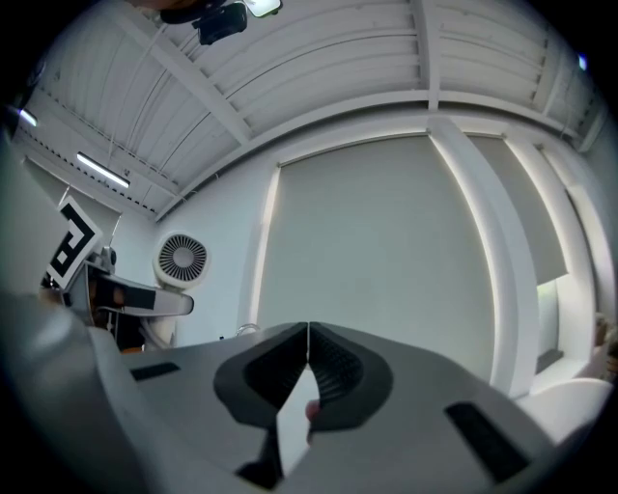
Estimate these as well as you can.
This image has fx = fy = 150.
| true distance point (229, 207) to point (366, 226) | 118.8 cm |
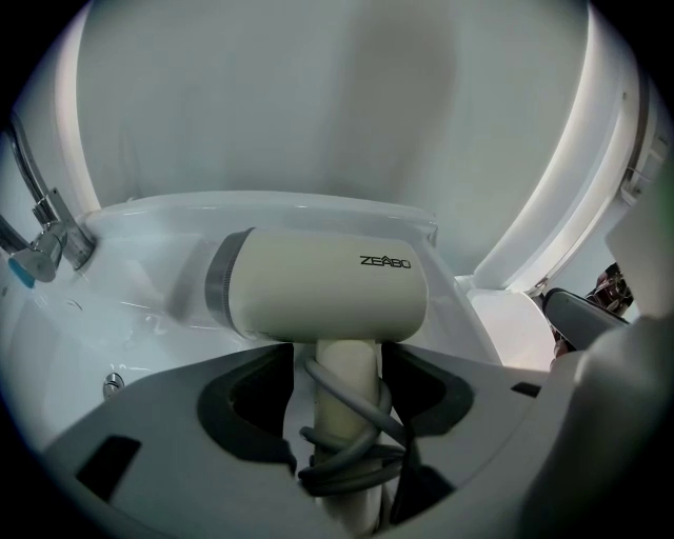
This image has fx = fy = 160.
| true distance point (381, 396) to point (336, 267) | 7.2 cm |
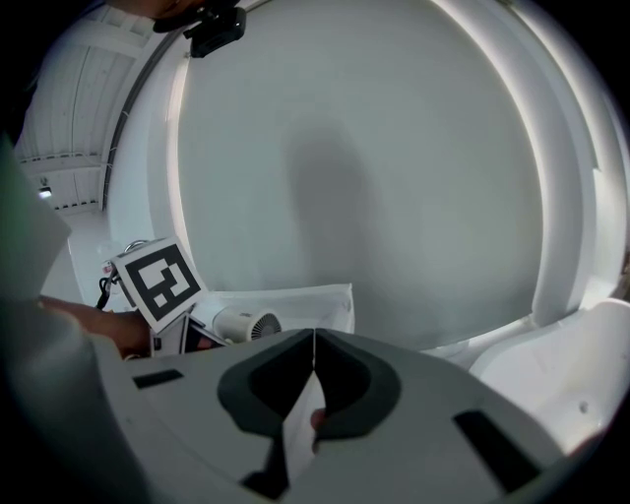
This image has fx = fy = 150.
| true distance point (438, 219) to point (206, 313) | 69.6 cm |
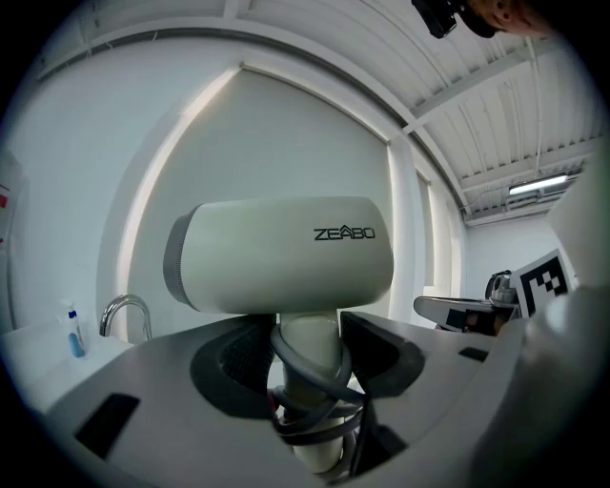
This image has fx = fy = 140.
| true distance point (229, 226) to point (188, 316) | 60.9 cm |
